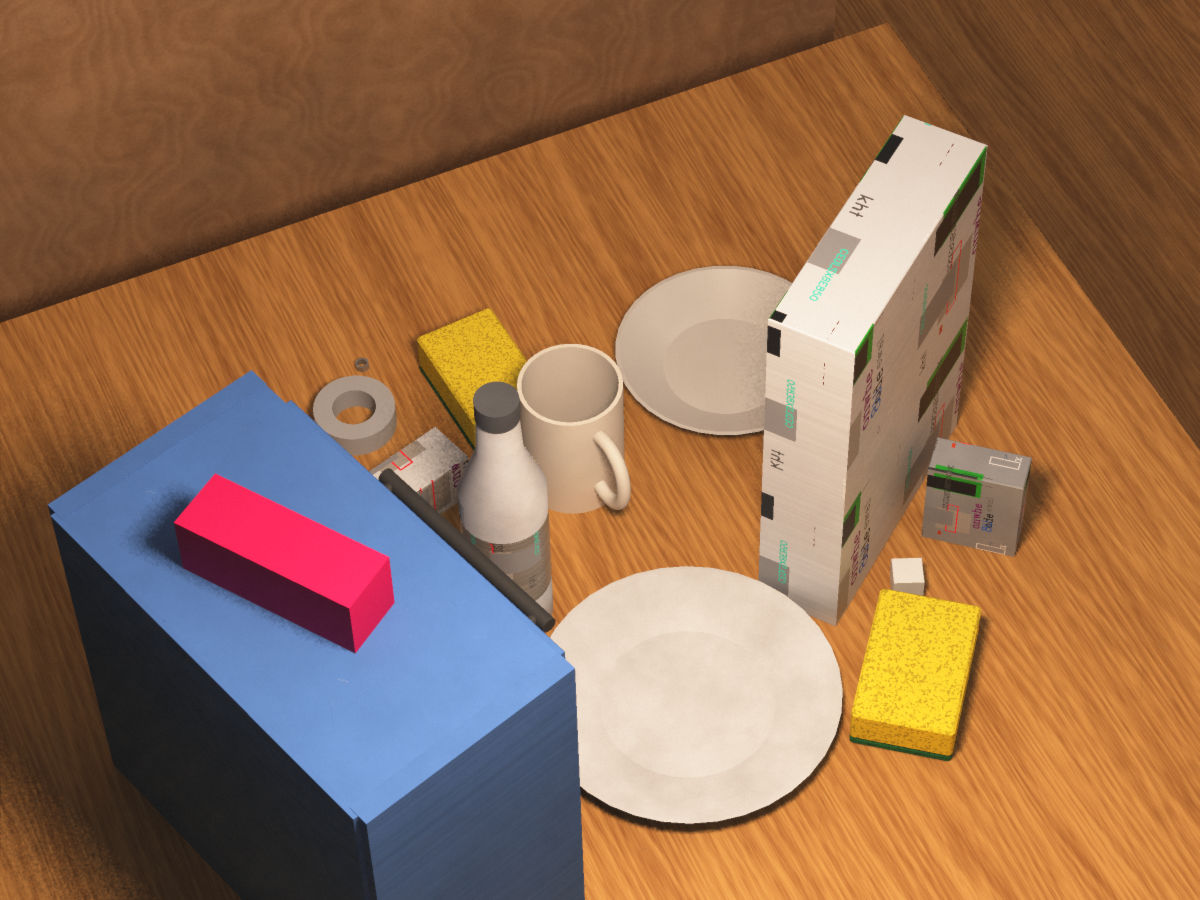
The z-distance from the camera to the sponge located at column 915, row 674 is 2.2 m.
The z-distance from the camera to the plate located at column 698, row 693 is 2.2 m.
The z-distance from the camera to the bottle located at column 506, row 495 is 2.1 m.
The z-distance from the camera to the box located at column 867, row 366 is 2.0 m.
